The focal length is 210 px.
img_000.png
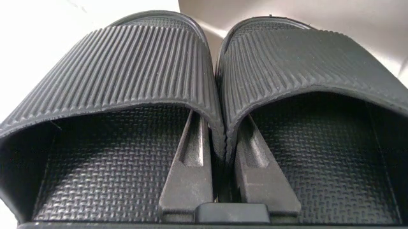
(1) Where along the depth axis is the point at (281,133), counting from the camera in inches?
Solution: The point at (281,133) sits about 4.6 inches away.
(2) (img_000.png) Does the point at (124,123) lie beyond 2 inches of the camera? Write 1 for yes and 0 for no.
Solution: 1
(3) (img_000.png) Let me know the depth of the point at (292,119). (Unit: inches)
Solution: 4.9 inches, roughly.
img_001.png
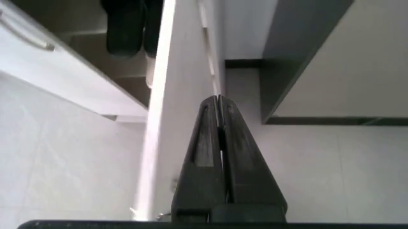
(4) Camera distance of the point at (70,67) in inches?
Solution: Around 19.3 inches.
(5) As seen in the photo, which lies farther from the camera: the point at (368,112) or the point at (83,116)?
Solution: The point at (83,116) is further away.
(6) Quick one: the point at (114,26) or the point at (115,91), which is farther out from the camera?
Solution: That's the point at (115,91).
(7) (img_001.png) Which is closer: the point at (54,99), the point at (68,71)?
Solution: Closer: the point at (68,71)
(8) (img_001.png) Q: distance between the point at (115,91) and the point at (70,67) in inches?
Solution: It comes to 6.4 inches.
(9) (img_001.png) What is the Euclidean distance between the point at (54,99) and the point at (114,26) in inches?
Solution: I get 34.1 inches.
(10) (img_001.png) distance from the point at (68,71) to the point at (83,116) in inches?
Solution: They're about 23.0 inches apart.
